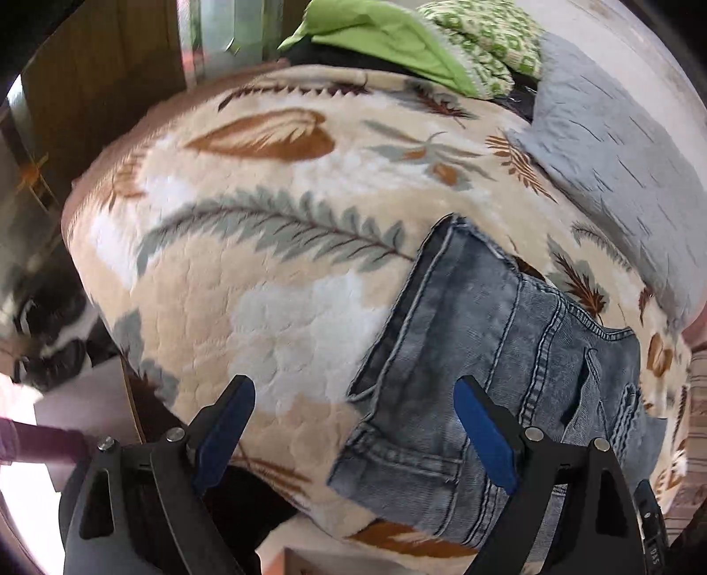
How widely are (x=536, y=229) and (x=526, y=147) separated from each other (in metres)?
0.214

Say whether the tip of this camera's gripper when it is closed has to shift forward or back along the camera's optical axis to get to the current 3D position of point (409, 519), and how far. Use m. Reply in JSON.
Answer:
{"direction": "back", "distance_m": 0.027}

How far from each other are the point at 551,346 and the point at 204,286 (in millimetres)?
252

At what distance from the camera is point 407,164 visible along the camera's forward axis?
25.9 centimetres

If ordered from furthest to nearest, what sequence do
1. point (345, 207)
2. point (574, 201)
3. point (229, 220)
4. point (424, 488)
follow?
point (574, 201) → point (345, 207) → point (229, 220) → point (424, 488)

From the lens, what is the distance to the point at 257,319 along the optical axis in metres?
0.167

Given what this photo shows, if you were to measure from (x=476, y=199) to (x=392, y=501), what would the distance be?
283 mm

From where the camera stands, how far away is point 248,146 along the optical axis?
226mm

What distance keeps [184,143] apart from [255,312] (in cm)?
22.8

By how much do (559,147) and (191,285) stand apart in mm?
572

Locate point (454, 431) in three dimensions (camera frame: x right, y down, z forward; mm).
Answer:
(57, 72, 133)

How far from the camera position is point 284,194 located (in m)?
0.208

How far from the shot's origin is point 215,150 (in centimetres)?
22.0

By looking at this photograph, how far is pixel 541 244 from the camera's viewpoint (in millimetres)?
260

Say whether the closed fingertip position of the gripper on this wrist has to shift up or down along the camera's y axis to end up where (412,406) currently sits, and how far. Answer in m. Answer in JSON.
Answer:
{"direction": "down", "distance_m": 0.019}

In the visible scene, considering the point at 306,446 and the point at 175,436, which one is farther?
the point at 306,446

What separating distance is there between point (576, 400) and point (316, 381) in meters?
0.189

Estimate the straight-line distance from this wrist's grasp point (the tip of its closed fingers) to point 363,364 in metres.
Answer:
0.035

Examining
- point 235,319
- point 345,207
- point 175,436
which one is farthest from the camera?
point 345,207

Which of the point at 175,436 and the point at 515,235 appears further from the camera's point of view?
the point at 515,235

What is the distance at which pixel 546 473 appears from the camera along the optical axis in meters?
0.048

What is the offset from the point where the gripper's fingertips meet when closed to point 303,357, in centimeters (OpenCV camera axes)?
(-3.0, -0.2, 3.2)

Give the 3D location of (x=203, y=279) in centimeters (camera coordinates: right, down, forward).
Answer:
(-10.5, -1.7, 17.1)

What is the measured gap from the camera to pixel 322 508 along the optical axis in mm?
133

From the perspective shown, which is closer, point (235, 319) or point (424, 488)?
point (424, 488)

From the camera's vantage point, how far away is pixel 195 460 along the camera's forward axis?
5.9 cm

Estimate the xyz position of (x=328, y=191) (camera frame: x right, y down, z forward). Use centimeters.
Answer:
(-2.0, -9.6, 21.7)
